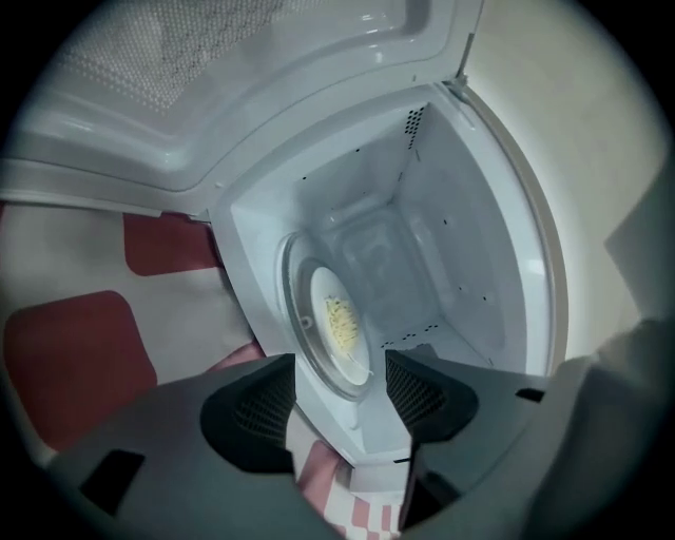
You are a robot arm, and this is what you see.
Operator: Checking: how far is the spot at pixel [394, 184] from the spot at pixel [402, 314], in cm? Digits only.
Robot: 27.4
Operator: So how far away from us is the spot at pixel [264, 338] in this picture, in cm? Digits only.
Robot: 11.7
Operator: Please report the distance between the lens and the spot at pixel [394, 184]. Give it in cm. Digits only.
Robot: 22.4
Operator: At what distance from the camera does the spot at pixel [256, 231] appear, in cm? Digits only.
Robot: 13.1
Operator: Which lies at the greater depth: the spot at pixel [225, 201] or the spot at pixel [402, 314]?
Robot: spot at pixel [402, 314]
